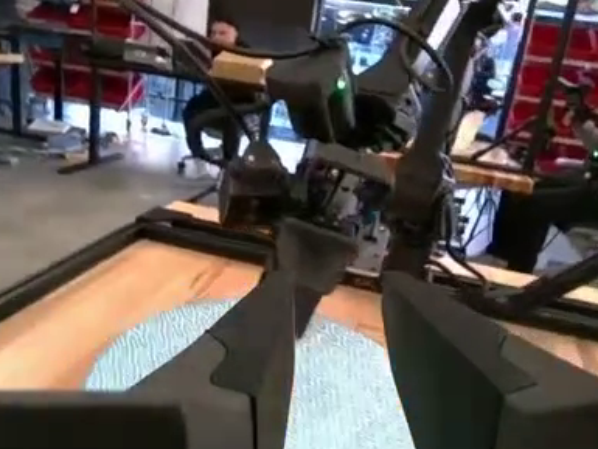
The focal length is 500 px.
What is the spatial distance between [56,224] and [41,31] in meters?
1.690

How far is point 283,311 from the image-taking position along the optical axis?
0.275 ft

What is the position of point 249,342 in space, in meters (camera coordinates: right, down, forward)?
(-0.007, 0.017, 0.072)

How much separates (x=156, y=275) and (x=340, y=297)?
22.3cm

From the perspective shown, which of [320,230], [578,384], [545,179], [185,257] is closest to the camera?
[578,384]

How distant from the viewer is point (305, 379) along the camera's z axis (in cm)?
43.8

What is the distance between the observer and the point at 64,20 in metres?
3.672

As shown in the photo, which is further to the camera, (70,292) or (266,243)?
(266,243)

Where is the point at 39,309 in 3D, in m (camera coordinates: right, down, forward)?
(-0.257, 0.084, 0.499)

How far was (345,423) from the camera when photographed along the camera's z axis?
37.1cm

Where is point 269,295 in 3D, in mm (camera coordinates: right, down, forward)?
(-5, 13, 91)

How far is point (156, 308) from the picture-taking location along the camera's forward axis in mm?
532

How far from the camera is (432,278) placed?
642mm

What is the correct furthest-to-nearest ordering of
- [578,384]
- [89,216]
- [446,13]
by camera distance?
1. [89,216]
2. [446,13]
3. [578,384]

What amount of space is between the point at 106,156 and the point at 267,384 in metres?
4.344

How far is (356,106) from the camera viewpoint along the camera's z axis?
45.0cm

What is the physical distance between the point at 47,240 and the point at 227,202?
2484 mm

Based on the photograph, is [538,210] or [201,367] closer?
[201,367]

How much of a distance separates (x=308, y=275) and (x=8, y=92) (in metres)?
4.239

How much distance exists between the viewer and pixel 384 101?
455 millimetres

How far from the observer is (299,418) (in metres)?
0.372

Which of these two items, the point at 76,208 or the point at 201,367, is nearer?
the point at 201,367

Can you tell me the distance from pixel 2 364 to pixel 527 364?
1.485 feet
